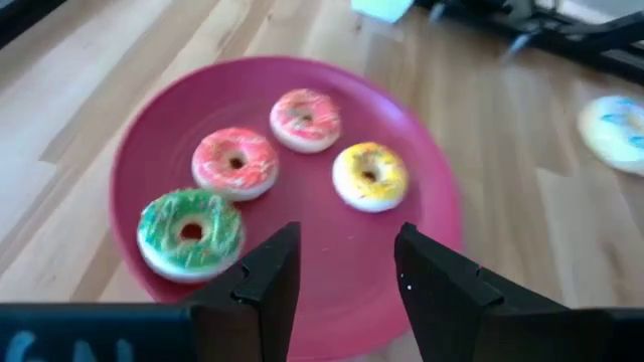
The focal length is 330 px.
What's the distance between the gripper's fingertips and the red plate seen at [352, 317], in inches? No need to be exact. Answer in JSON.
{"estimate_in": 3}

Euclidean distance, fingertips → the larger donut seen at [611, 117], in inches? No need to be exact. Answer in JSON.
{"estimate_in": 13}

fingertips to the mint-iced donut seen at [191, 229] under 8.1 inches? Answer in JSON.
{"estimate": true}

